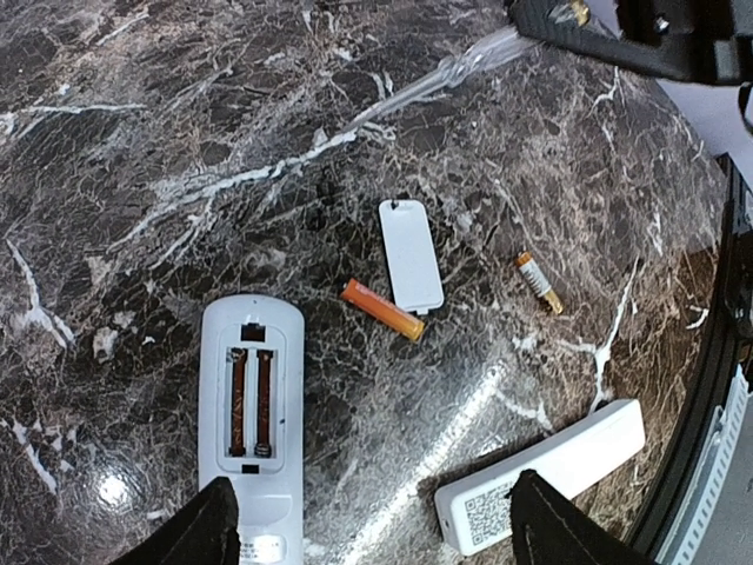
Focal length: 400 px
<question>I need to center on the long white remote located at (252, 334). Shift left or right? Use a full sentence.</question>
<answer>In this image, the long white remote located at (252, 334) sits on the gripper's left.</answer>
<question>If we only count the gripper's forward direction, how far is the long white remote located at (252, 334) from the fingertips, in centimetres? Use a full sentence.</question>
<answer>Projected onto the approach axis, the distance from the fingertips to the long white remote located at (252, 334) comes to 7.6 centimetres.</answer>
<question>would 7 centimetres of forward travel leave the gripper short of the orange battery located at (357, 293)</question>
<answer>yes</answer>
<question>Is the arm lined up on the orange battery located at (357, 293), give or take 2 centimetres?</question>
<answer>yes</answer>
